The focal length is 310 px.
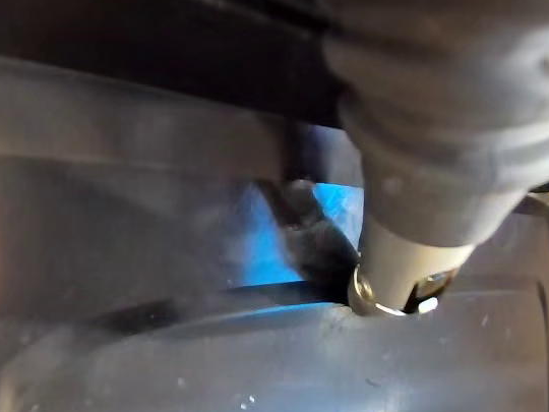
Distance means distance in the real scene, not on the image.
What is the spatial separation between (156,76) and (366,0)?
0.076 meters

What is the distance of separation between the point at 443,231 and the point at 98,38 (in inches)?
4.11

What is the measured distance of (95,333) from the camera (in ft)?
0.349

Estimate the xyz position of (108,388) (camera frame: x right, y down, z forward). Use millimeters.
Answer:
(-55, 60, 105)

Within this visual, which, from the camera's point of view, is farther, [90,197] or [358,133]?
[90,197]

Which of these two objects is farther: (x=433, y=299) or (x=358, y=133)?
(x=433, y=299)

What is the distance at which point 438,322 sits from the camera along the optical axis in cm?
14.8

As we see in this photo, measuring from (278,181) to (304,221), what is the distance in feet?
0.064

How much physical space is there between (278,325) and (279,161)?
6.5cm

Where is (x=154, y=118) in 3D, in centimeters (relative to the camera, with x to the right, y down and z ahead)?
(-4.0, -2.9, 10.5)

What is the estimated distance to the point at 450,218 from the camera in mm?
64

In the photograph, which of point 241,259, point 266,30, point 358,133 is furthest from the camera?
point 241,259

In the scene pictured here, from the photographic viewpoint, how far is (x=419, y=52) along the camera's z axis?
0.143ft

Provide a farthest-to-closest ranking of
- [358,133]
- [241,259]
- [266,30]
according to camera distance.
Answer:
[241,259], [266,30], [358,133]

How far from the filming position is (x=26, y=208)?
9.9cm

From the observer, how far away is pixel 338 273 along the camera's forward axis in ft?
0.422

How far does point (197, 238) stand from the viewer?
116 mm

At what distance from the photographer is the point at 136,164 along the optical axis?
107mm

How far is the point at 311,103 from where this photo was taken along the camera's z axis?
10.5 centimetres

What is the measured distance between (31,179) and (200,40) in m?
0.067

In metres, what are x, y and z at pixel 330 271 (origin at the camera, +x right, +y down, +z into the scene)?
(0.024, 0.027, 0.128)

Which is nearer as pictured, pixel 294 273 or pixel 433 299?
pixel 433 299
